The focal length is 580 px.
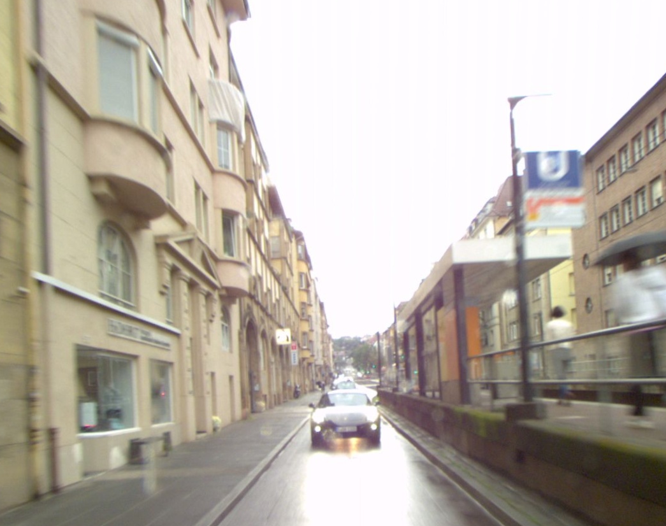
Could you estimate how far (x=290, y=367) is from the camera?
46.3m

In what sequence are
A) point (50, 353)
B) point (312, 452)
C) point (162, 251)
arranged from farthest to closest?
point (162, 251)
point (312, 452)
point (50, 353)

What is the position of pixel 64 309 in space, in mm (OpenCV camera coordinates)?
(-4214, 761, 9182)

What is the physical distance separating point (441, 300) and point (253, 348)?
57.8 feet

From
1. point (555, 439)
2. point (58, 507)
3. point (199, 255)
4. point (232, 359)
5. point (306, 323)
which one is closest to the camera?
point (555, 439)

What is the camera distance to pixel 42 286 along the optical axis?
8.35 metres

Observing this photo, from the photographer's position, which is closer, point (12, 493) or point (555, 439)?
point (555, 439)

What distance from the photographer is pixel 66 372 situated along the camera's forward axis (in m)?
8.93

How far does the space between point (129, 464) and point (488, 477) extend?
6.88 m

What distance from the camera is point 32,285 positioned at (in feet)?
26.5

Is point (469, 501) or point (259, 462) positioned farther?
point (259, 462)

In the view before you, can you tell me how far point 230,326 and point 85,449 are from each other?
13065 mm

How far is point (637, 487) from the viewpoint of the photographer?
364 centimetres

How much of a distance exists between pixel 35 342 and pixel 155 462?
4.67 metres

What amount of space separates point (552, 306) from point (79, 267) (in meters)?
49.4

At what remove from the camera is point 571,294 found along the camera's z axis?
2086 inches

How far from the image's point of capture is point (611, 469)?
414cm

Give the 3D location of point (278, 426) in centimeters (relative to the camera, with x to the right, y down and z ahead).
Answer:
(-200, 581, 1992)

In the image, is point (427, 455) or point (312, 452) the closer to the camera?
point (427, 455)

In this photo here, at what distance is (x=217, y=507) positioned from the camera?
6.96 metres

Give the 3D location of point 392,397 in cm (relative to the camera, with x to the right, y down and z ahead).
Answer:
(249, 576, 2410)

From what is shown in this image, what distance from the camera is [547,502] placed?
18.7 ft

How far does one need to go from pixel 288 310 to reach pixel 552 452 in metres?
41.6
